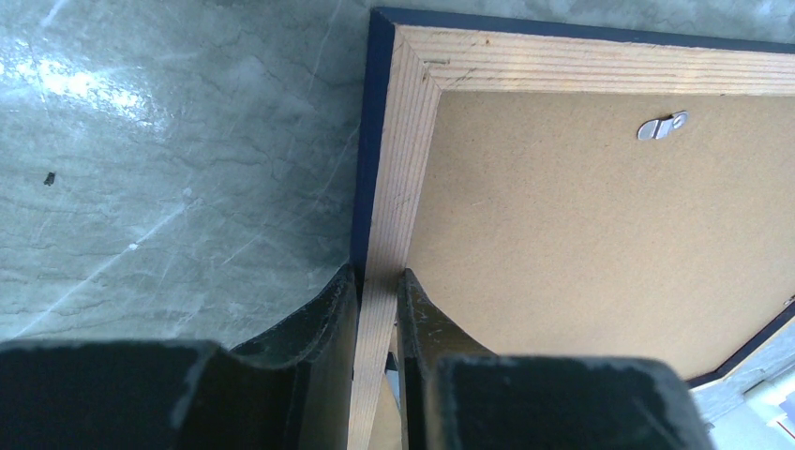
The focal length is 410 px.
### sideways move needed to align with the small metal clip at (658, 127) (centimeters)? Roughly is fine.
11 centimeters right.

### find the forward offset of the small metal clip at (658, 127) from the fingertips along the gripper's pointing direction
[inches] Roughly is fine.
2 inches.

